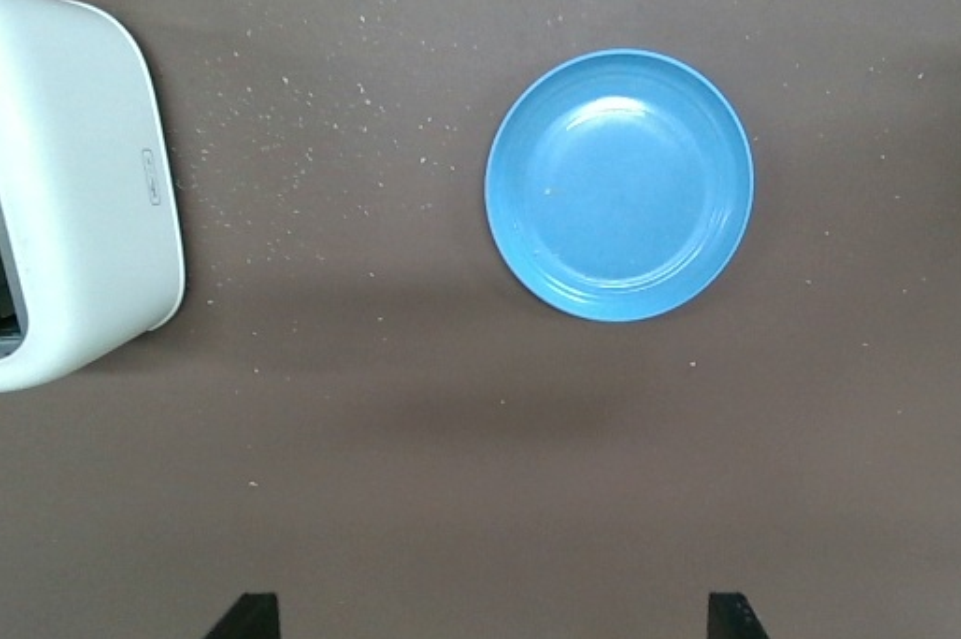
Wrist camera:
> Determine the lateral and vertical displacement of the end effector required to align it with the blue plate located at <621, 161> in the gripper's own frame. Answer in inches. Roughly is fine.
3 inches to the right, 6 inches up
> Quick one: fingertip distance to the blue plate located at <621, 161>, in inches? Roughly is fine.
approx. 17 inches
